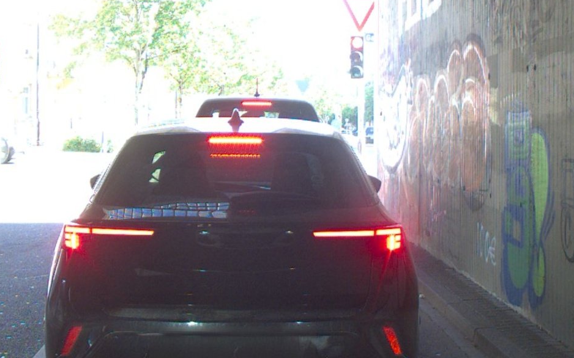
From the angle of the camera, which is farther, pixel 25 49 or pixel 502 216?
pixel 25 49

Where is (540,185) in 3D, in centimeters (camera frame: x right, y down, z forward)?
(187, 4, 734)

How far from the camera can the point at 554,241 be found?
23.0ft

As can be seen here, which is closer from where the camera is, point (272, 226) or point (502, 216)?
point (272, 226)

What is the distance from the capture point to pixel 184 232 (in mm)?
4341

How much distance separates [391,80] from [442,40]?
3593mm

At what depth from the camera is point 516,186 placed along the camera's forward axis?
7929 mm

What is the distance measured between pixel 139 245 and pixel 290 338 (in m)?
0.76

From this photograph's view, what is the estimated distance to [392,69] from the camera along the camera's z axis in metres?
14.4

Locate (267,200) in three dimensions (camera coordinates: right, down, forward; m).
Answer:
(-0.09, 0.09, 4.42)

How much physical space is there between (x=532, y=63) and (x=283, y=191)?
366cm

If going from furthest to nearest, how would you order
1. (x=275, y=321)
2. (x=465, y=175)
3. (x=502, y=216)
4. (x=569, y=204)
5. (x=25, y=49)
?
(x=25, y=49) > (x=465, y=175) > (x=502, y=216) > (x=569, y=204) > (x=275, y=321)

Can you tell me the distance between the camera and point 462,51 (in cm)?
987

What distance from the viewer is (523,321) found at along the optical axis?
24.3 feet

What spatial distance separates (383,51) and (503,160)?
7.11 m

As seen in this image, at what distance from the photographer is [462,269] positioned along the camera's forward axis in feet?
32.7

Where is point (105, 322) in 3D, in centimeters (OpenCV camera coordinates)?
(-80, 60, 439)

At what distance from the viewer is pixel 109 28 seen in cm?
5378

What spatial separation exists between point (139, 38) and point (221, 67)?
1587 centimetres

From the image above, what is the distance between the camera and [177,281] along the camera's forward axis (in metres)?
4.34

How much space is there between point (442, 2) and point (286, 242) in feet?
23.1

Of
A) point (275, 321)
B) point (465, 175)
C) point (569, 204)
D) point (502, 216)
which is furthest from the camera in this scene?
point (465, 175)

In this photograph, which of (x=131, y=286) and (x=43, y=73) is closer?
(x=131, y=286)
